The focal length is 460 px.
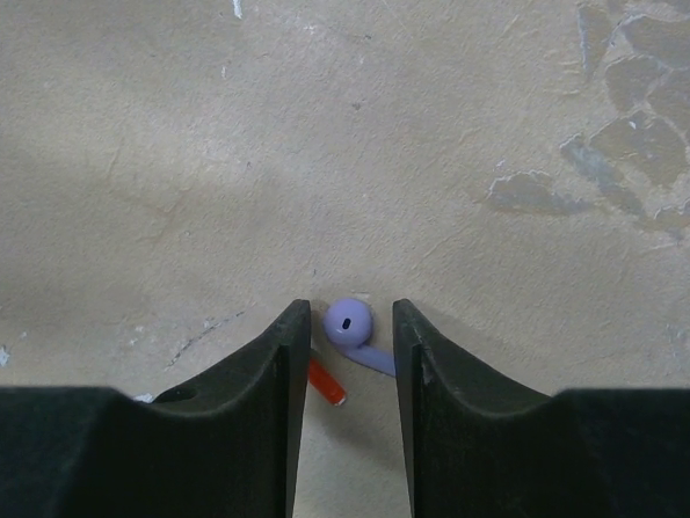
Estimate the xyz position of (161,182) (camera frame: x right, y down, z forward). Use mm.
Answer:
(-63, -26, 158)

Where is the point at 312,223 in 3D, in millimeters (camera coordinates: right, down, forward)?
(-11, -12, 154)

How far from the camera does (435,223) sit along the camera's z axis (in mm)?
150

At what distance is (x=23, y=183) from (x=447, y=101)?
0.150m

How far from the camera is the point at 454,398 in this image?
70mm

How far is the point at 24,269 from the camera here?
164 mm

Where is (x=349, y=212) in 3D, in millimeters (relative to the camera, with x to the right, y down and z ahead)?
(2, -15, 153)

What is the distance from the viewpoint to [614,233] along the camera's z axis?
0.146m

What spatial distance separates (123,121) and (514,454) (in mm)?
161

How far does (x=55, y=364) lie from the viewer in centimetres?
16.5

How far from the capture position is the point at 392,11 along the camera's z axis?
0.487ft

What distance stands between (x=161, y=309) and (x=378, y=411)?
83 mm

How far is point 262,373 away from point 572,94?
130mm

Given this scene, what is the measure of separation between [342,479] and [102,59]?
168mm

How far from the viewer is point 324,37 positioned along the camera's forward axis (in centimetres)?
15.1

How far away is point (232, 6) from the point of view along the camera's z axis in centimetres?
15.3

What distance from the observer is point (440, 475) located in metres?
0.070

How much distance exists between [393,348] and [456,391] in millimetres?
77
